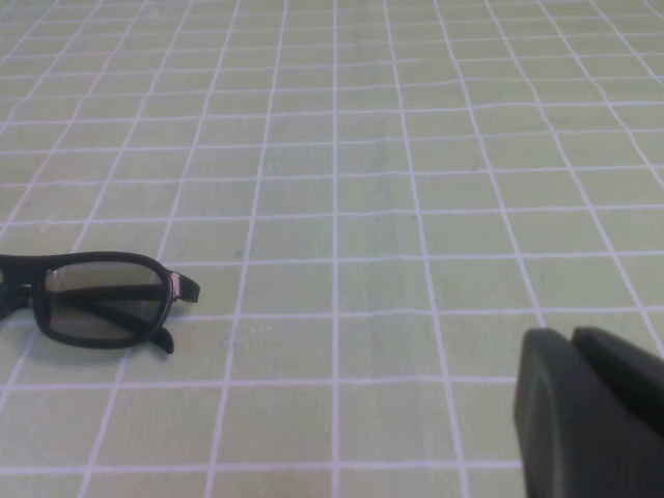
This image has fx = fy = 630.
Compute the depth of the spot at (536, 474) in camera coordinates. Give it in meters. about 0.11 m
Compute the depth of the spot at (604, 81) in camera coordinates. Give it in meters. about 0.51 m
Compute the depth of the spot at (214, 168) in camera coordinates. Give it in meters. about 0.44 m
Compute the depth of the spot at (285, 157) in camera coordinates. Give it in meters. about 0.45 m
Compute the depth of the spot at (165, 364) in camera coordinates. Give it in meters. about 0.31 m
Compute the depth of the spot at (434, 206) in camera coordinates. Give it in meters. about 0.40 m
